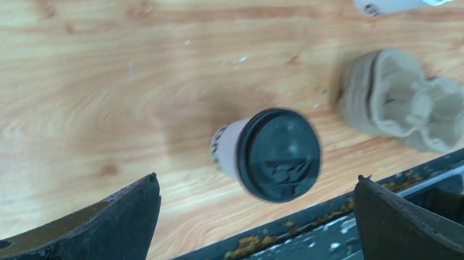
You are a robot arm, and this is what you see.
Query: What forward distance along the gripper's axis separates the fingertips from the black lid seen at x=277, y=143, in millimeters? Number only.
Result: 111
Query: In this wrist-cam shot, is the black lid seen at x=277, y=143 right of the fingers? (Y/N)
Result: Y.
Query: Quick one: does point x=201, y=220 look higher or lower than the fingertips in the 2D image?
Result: Lower.
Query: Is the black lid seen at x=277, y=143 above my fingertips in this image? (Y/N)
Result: Y.
